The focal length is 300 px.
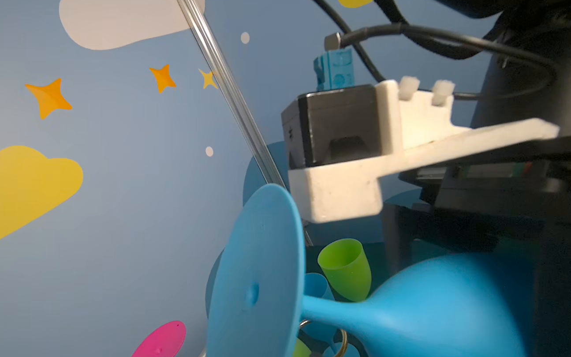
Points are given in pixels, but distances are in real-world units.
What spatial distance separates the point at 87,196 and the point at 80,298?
16.4 centimetres

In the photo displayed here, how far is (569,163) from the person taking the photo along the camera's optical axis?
116mm

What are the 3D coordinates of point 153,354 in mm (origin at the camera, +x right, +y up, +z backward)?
(-145, -179, -296)

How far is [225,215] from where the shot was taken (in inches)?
29.27

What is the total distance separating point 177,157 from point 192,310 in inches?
12.56

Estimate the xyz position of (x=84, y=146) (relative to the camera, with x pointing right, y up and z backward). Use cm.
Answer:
(-36.6, 5.4, -49.2)

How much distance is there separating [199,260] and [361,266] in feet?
1.15

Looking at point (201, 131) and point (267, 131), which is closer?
point (201, 131)

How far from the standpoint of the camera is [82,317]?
17.24 inches

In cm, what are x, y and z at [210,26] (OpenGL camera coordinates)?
(-20.1, 36.6, -77.7)

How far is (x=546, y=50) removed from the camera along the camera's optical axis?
0.462ft

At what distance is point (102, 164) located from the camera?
0.51 m

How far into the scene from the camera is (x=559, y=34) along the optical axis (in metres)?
0.14

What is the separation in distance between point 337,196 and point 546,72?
0.336 feet

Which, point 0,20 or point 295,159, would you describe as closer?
point 295,159

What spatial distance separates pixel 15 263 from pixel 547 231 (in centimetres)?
56.6

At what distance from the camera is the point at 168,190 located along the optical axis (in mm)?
619

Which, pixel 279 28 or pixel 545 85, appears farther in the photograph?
pixel 279 28

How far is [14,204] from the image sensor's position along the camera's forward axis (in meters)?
0.39

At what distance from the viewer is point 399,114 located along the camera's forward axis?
0.314 ft

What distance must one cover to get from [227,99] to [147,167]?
320 mm

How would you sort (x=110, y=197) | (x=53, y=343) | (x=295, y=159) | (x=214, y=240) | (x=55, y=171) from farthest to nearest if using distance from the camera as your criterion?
(x=214, y=240) > (x=110, y=197) > (x=55, y=171) > (x=53, y=343) > (x=295, y=159)

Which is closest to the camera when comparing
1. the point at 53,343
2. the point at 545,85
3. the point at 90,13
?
the point at 545,85
